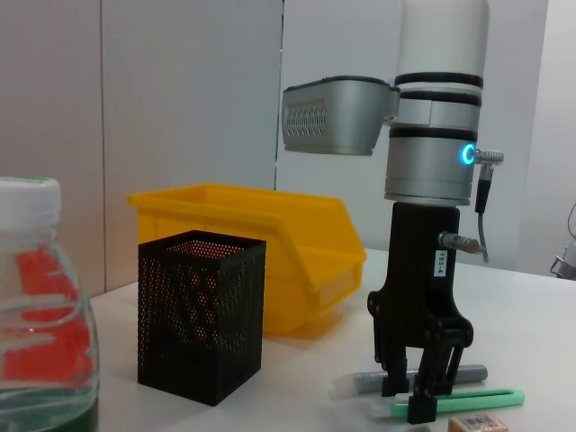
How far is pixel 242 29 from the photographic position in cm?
80.0

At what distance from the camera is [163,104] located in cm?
67.0

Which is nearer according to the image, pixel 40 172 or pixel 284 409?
pixel 284 409

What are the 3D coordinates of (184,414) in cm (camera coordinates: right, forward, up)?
(-6.7, 38.4, -13.7)

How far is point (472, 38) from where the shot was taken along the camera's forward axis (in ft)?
1.041

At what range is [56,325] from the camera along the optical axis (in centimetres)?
22.2

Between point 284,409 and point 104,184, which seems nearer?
point 284,409

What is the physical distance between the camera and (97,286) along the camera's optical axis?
2.008 feet

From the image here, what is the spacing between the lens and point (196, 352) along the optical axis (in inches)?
15.51

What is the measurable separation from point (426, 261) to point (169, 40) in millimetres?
463

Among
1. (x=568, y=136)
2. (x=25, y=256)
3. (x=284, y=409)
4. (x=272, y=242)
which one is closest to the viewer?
(x=25, y=256)

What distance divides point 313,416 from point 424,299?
0.121 m

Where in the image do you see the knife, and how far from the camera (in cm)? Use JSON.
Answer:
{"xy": [468, 401], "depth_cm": 40.2}

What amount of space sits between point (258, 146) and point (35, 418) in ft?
2.297

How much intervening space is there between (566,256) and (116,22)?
5.814 feet

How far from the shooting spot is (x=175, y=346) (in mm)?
401

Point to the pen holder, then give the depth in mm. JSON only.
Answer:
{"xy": [202, 314], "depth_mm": 388}

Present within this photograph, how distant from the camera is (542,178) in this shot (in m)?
1.907

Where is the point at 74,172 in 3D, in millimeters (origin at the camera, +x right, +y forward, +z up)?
(-211, 562, 47)
